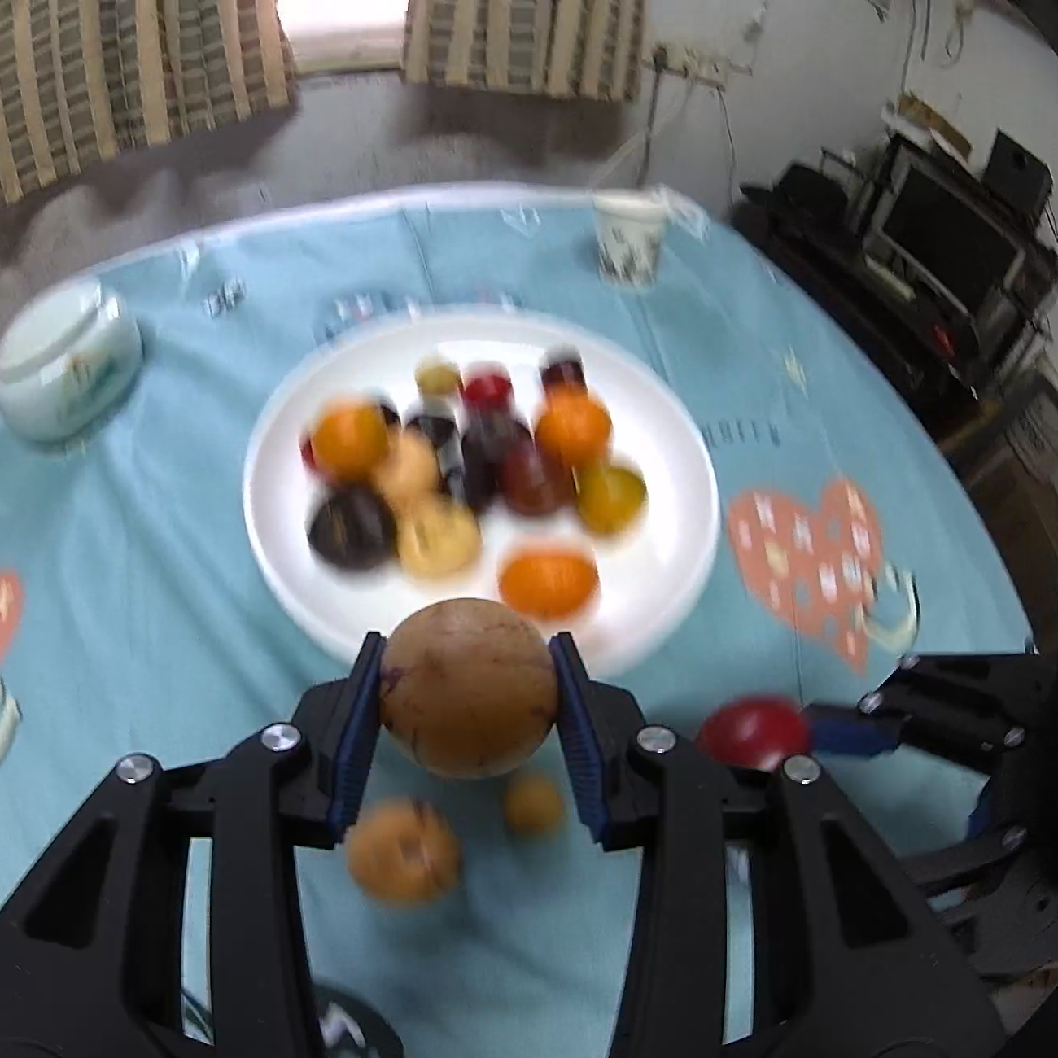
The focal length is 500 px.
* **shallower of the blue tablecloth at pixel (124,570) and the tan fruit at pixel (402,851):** The tan fruit
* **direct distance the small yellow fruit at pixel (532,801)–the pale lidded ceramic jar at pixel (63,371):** 0.38 m
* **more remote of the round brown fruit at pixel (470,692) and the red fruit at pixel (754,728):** The red fruit
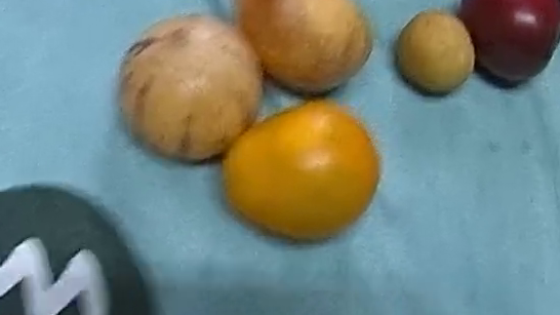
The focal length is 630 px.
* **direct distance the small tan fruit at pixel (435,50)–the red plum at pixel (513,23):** 0.03 m
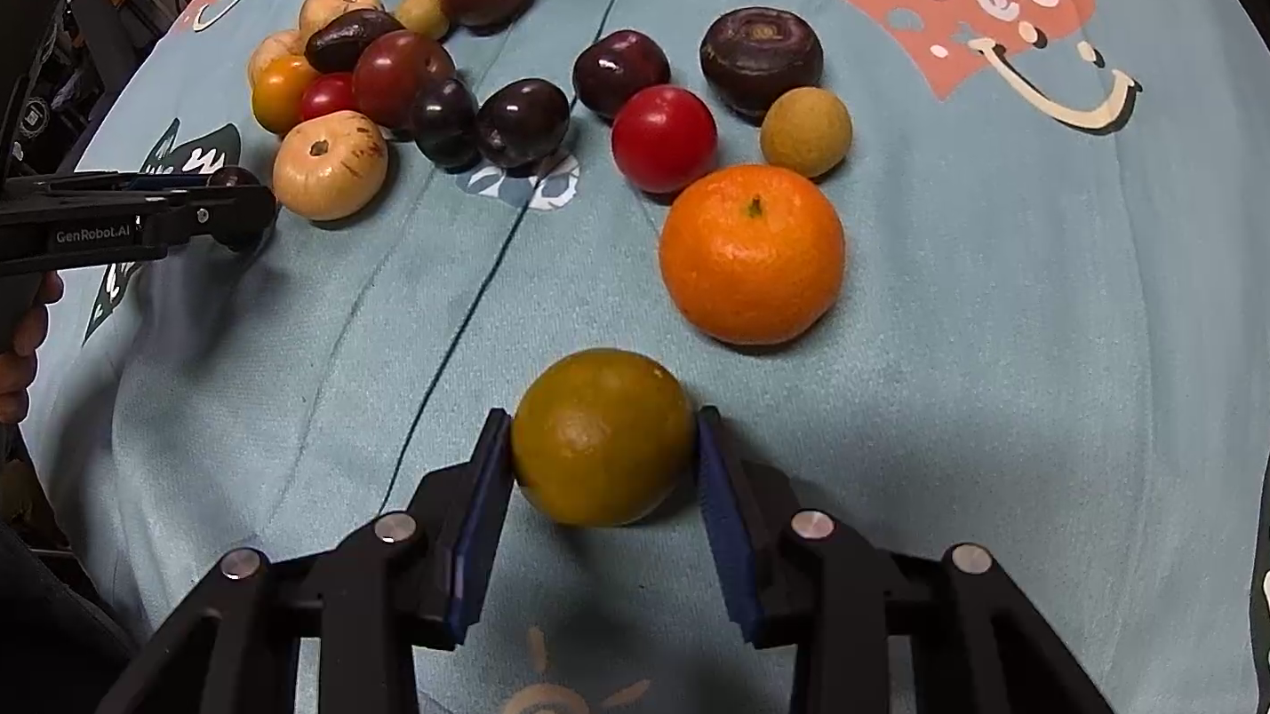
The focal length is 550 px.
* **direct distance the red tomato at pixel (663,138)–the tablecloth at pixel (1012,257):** 0.11 m
